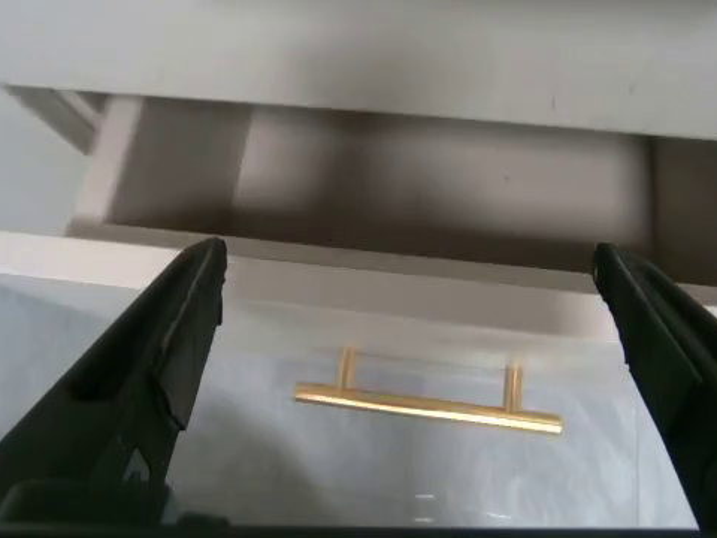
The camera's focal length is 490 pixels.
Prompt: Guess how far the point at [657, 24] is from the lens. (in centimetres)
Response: About 14.8cm

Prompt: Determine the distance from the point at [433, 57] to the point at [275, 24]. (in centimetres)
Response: About 5.8cm

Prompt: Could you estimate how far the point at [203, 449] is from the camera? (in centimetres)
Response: About 68.2cm

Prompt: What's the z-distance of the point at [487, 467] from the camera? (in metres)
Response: About 0.654m

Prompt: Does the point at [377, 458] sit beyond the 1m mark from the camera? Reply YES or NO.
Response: NO

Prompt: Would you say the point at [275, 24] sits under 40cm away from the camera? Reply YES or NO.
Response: YES

